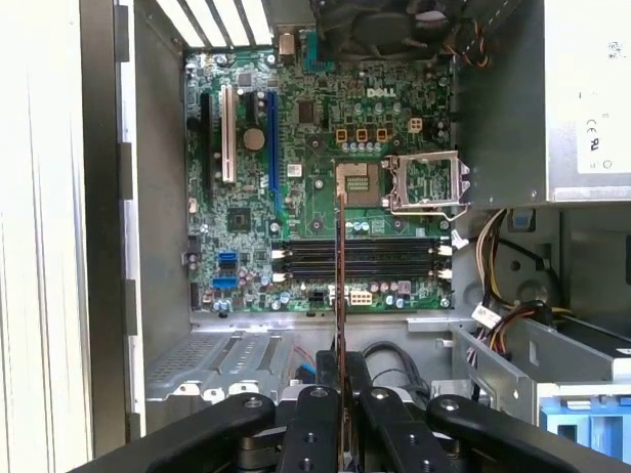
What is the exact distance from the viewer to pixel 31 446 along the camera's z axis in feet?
1.299

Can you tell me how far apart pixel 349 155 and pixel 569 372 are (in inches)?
9.49

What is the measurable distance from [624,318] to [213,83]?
38.4cm

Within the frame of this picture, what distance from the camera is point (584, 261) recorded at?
1.146ft

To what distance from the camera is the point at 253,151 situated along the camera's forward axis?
372 millimetres

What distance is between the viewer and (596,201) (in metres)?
0.234

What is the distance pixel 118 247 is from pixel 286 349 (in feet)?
0.543

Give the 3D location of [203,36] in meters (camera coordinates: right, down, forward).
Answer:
(-0.098, -0.175, 0.351)

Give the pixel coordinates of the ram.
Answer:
[339, 287]

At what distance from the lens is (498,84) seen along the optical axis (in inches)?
11.51

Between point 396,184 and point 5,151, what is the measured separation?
380 mm

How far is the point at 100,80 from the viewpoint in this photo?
220mm

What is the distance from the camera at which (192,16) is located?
317mm

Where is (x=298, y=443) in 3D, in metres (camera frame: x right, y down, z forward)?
(-0.004, 0.044, 0.086)

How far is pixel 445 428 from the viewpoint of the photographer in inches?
4.03

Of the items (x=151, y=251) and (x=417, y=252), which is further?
(x=417, y=252)

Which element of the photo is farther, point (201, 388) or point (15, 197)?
point (15, 197)

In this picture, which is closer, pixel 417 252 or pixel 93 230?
pixel 93 230
